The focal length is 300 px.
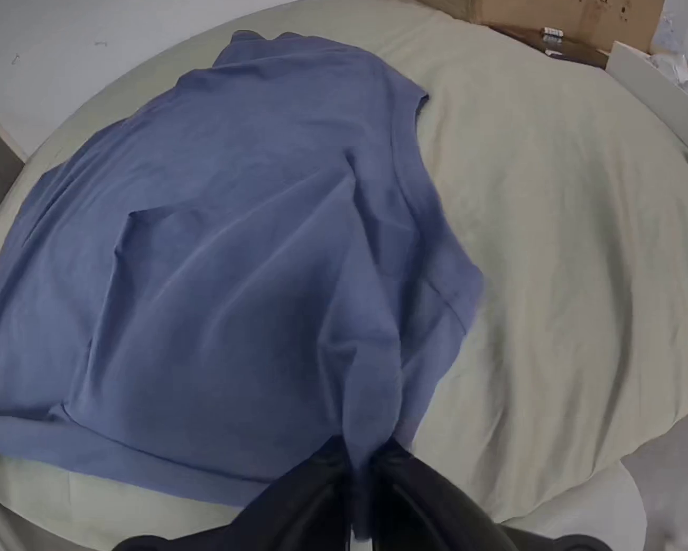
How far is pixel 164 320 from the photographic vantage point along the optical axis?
0.143 metres

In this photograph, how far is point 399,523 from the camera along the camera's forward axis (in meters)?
0.061

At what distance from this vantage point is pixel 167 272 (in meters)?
0.160

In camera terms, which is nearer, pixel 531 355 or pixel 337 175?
pixel 531 355

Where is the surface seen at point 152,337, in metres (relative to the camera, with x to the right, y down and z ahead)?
(-0.104, 0.030, 0.139)

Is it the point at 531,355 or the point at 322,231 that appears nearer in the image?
the point at 531,355

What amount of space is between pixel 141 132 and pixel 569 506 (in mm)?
467

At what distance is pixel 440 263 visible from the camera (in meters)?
0.138

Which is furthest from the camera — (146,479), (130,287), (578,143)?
(578,143)

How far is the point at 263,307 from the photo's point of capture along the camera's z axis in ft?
0.457

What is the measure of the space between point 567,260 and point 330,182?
141 mm

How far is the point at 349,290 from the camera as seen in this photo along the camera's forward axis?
0.433 feet

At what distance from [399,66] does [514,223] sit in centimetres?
22.6

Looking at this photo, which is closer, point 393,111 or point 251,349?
point 251,349

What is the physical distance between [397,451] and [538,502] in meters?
0.077

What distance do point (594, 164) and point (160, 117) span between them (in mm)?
429

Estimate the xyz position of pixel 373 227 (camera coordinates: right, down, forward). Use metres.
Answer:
(0.015, -0.025, 0.153)

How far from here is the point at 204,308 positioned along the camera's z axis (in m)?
0.144

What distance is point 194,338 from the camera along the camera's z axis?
0.138m

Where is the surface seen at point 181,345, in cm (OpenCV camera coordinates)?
(-8.4, 3.3, 13.7)

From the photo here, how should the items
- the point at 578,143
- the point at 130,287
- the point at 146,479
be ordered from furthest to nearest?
the point at 578,143 → the point at 130,287 → the point at 146,479

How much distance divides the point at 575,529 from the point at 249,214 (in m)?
0.236

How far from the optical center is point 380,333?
0.391 ft
